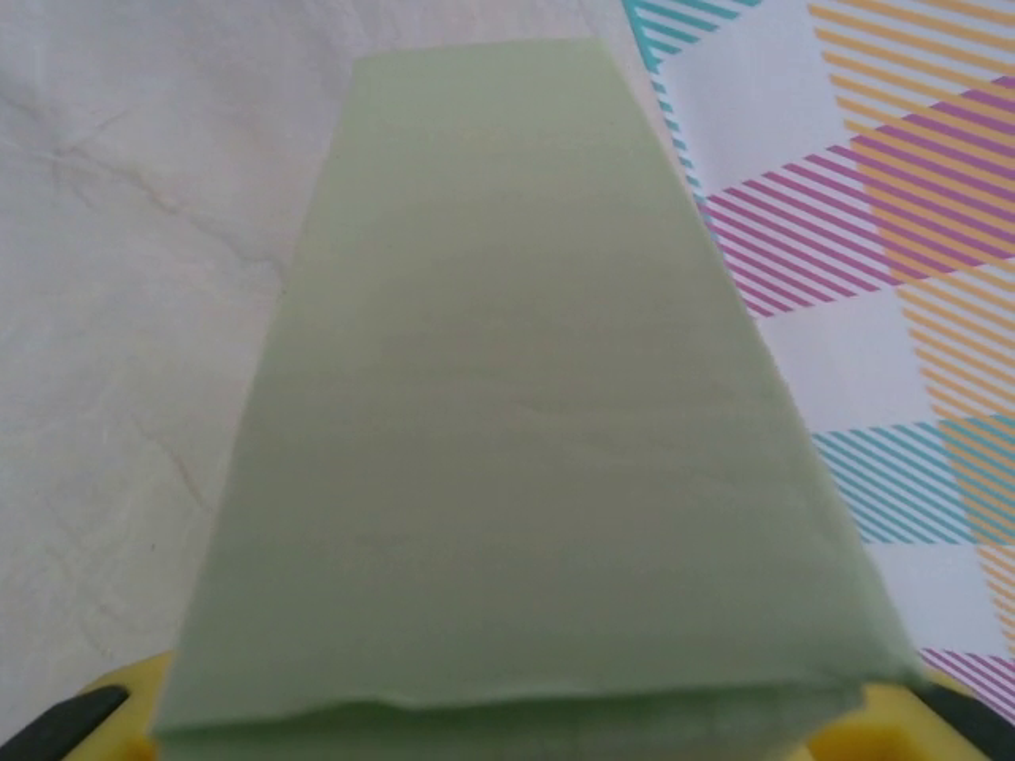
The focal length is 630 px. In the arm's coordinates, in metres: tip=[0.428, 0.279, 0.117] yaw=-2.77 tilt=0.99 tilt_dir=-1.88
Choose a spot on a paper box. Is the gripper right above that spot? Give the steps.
Paper box: at (522, 413)
Where the gripper would land: (245, 586)
Error right in the image: about -0.025 m (measured parallel to the ground, though from here the point appears right of the landing spot)
Error up in the image: about 0.024 m
Image right, in the arm's axes = (cos(yaw), sin(yaw)) = (cos(-2.77), sin(-2.77)) = (-0.932, -0.363)
Image up, in the arm's axes = (-sin(yaw), cos(yaw)) = (0.363, -0.932)
Move = error right * image right + error up * image up = -0.025 * (-0.932, -0.363) + 0.024 * (0.363, -0.932) = (0.032, -0.013) m
Target = tip + move = (0.428, 0.279) + (0.032, -0.013) = (0.460, 0.266) m
Distance to move = sqrt(0.032^2 + (-0.013)^2) = 0.035 m
Lined up (within 0.02 m)? 0.035 >= 0.02, so no
